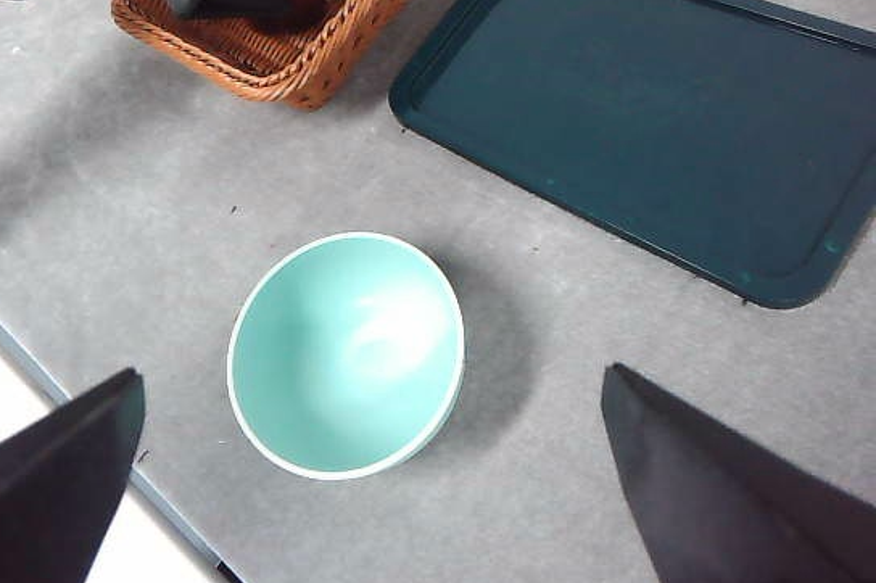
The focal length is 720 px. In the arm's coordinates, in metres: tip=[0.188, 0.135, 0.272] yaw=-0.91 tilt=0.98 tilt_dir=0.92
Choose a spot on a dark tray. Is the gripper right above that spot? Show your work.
Dark tray: pixel (688, 113)
Going straight down, the gripper lands at: (565, 566)
Offset right in the picture ≈ 0.096 m
Offset up in the picture ≈ 0.221 m
Picture right, in the arm's axes = (cos(yaw), sin(yaw)) = (cos(-0.91), sin(-0.91)) = (0.614, -0.790)
Picture up, in the arm's axes = (-sin(yaw), cos(yaw)) = (0.790, 0.614)
Move = offset right × picture right + offset up × picture up = 0.096 × (0.614, -0.790) + 0.221 × (0.790, 0.614) = (0.234, 0.060) m
New position = tip + move = (0.188, 0.135) + (0.234, 0.060) = (0.422, 0.195) m
Length of the move = √(0.234² + 0.060²) = 0.242 m
Lined up (within 0.02 m)? 0.242 ≥ 0.02, so no
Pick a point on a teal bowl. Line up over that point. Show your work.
Teal bowl: pixel (348, 337)
Going straight down, the gripper lands at: (565, 566)
Offset right in the picture ≈ -0.102 m
Offset up in the picture ≈ 0.116 m
Picture right, in the arm's axes = (cos(yaw), sin(yaw)) = (cos(-0.91), sin(-0.91)) = (0.614, -0.790)
Picture up, in the arm's axes = (-sin(yaw), cos(yaw)) = (0.790, 0.614)
Move = offset right × picture right + offset up × picture up = -0.102 × (0.614, -0.790) + 0.116 × (0.790, 0.614) = (0.029, 0.152) m
New position = tip + move = (0.188, 0.135) + (0.029, 0.152) = (0.217, 0.287) m
Length of the move = √(0.029² + 0.152²) = 0.155 m
Lined up before moving (within 0.02 m)? 0.155 ≥ 0.02, so no
